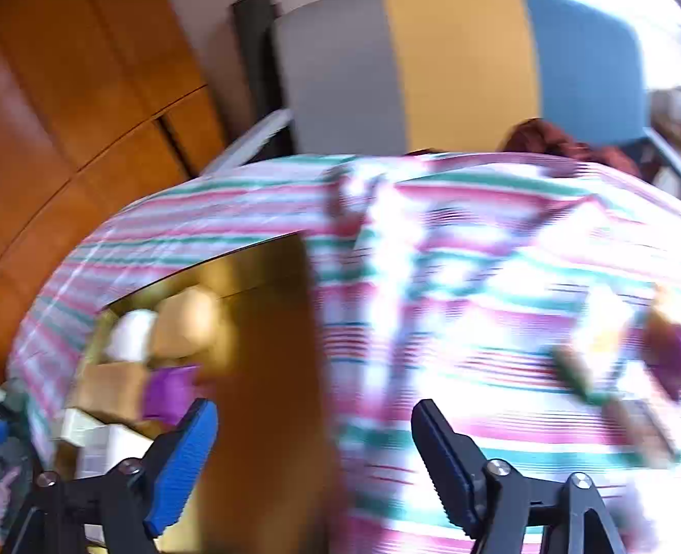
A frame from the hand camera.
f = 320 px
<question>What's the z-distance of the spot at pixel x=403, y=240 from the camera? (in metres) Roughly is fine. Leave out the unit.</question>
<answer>0.33</answer>
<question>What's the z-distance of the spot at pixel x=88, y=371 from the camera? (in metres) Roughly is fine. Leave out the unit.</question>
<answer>0.23</answer>
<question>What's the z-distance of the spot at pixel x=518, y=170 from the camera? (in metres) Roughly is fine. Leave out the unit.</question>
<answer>0.34</answer>
